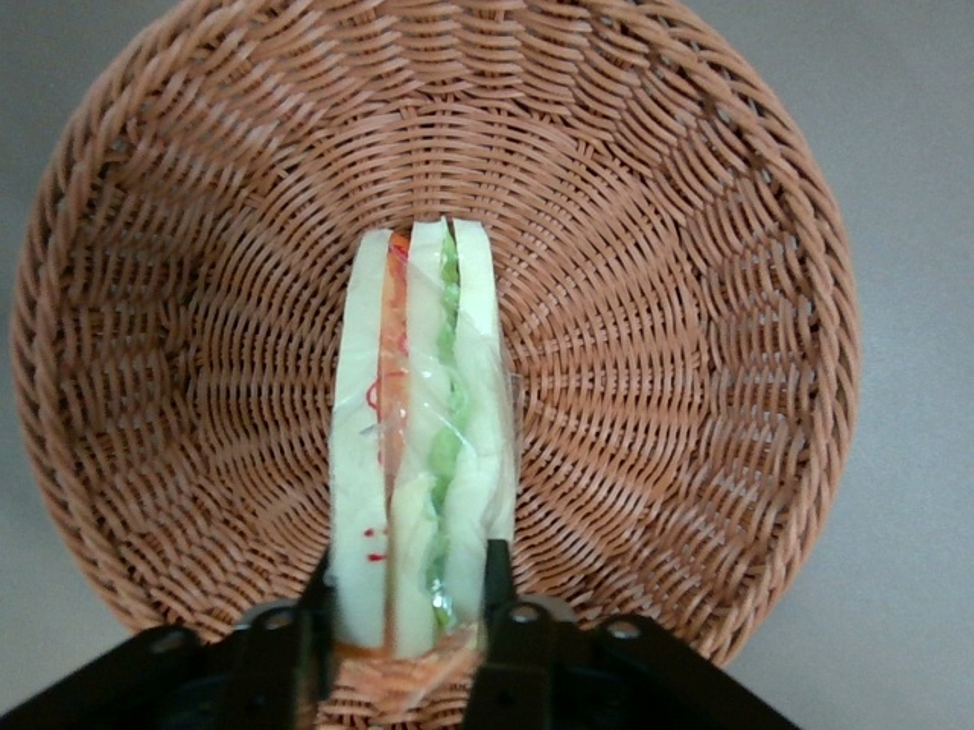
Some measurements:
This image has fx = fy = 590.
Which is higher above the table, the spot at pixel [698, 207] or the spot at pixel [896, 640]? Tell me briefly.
The one that's higher is the spot at pixel [698, 207].
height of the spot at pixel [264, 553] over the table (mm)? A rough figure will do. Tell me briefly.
Measured up from the table, the spot at pixel [264, 553] is at 18 mm.
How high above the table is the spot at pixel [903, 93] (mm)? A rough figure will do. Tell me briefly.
The spot at pixel [903, 93] is 0 mm above the table.
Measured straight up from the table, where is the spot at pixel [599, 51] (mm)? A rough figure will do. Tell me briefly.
Relative to the table, the height of the spot at pixel [599, 51] is 39 mm.
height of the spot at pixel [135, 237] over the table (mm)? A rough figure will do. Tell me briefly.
Relative to the table, the height of the spot at pixel [135, 237] is 37 mm.
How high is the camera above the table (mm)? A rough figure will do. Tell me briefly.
The camera is 253 mm above the table.
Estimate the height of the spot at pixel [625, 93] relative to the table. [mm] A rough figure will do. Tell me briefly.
Relative to the table, the height of the spot at pixel [625, 93] is 33 mm.
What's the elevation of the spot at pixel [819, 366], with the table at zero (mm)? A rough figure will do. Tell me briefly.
Measured up from the table, the spot at pixel [819, 366] is at 52 mm.
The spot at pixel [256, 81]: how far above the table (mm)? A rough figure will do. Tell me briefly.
The spot at pixel [256, 81] is 35 mm above the table.
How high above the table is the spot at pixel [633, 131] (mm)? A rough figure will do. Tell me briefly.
Measured up from the table, the spot at pixel [633, 131] is at 24 mm.
